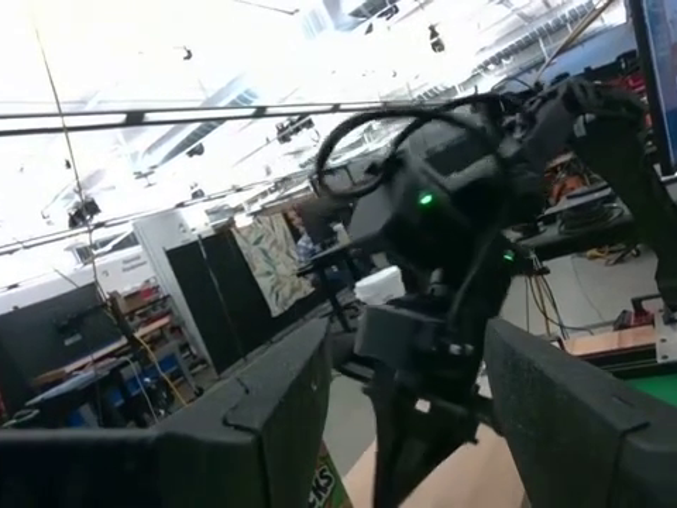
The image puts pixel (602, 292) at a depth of 2.94m.
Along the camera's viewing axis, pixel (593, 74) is 1.10m out.
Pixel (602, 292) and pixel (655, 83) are 2.51m apart.
